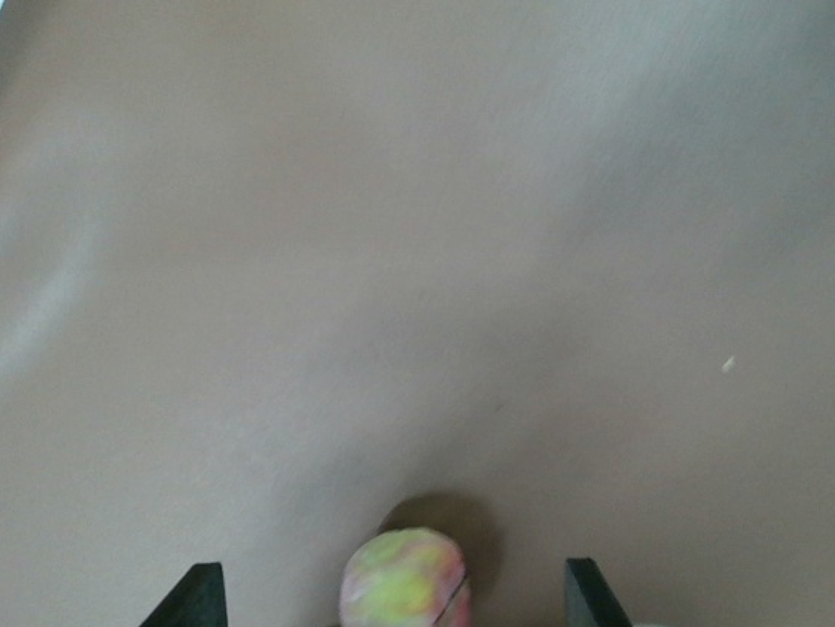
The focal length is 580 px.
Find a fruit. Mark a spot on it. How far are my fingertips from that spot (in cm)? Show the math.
Where the fingertips would meet: at (395, 569), depth ~ 16.4 cm
Fruit: at (405, 602), depth ~ 29.2 cm
Forward = object depth - fingertip depth = 29.2 - 16.4 = 12.8 cm
Right of the fingertips ~ -0.4 cm
Down from the fingertips ~ 6.4 cm
Distance = sqrt(forward**2 + right**2 + down**2) = sqrt(12.8**2 + (-0.4)**2 + 6.4**2) = 14.3 cm
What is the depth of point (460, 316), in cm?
31.7
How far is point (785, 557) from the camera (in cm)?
31.7
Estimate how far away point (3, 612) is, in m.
0.429
